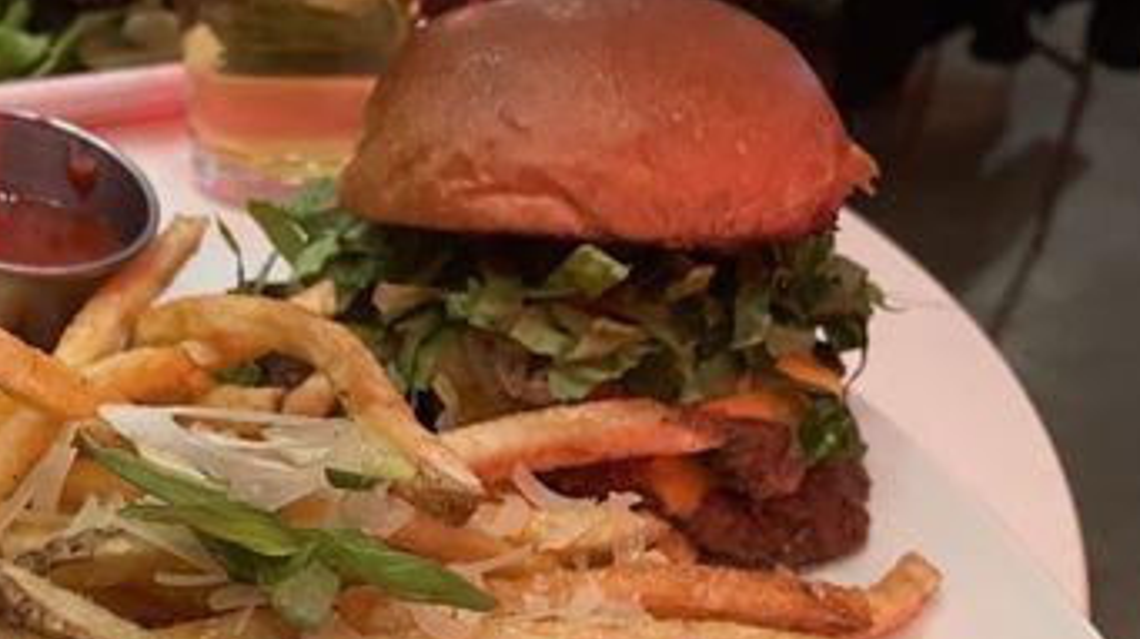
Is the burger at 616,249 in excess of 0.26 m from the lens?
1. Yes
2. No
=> 1
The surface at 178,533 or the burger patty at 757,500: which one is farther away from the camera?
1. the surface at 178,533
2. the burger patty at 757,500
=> 2
